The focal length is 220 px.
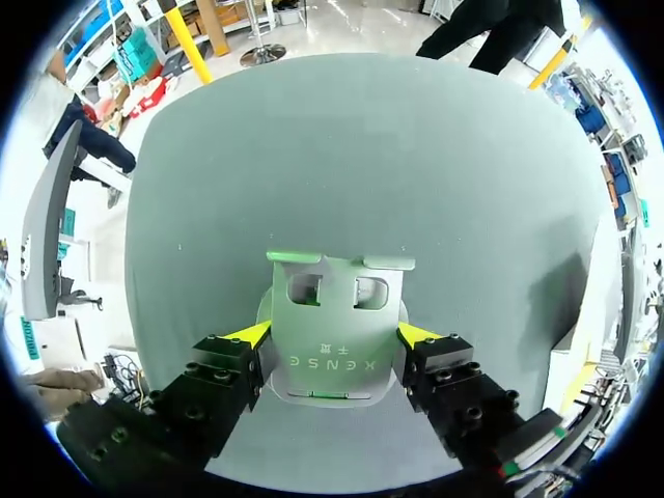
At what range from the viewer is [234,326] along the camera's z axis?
170 mm

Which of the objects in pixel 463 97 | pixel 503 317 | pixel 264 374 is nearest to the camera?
pixel 264 374

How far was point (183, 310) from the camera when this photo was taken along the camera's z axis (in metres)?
0.170

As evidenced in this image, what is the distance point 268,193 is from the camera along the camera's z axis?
0.191m

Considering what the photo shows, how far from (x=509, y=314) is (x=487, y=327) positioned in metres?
0.038

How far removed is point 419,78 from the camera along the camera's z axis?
0.737ft

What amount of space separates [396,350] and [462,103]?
0.316 metres

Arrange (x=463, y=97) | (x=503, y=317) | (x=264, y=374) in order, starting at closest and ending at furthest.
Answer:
(x=264, y=374)
(x=503, y=317)
(x=463, y=97)

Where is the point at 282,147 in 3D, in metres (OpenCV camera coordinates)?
(-0.051, -0.095, 0.199)

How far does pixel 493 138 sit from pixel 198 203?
0.367 m

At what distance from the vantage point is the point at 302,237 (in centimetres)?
18.5

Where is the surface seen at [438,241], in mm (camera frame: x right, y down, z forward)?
(97, -2, 188)

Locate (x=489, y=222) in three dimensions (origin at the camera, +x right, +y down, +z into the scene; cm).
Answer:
(16.7, -2.3, 19.2)

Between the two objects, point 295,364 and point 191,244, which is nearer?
point 295,364

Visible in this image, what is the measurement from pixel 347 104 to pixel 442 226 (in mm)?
167

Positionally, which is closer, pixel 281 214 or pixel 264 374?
pixel 264 374

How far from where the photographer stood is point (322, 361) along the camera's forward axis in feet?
0.303

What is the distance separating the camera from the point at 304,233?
18.5 centimetres

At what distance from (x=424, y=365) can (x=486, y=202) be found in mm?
209

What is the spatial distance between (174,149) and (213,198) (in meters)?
0.105

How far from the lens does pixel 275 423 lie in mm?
154

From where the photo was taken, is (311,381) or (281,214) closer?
(311,381)

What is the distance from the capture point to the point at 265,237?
7.25 inches
